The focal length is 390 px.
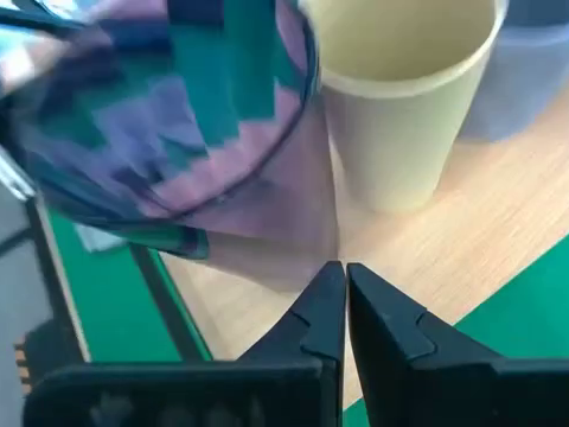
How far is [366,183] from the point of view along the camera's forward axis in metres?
0.214

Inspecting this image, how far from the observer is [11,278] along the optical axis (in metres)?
1.672

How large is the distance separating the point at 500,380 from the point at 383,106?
11.6 centimetres

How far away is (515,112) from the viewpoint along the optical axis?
0.208m

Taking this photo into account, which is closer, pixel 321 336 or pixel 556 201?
pixel 321 336

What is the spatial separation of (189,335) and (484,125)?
0.747 ft

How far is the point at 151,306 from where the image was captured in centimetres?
43.0

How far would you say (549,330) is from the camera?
20.0 centimetres

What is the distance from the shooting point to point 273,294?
245mm

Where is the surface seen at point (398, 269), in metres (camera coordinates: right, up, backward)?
(0.070, -0.034, -0.230)

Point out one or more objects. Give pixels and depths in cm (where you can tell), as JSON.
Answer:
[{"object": "beige cup", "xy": [407, 88], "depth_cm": 13.0}, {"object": "tumbler", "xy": [196, 131]}]

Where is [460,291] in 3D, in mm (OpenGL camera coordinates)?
(102, -45, -215)

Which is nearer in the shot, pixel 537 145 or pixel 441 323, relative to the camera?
pixel 441 323

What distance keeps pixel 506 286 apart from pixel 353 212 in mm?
101

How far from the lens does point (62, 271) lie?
1.567 feet

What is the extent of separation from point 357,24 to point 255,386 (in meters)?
0.177

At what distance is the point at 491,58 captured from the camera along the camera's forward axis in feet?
0.556

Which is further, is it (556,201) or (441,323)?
(556,201)
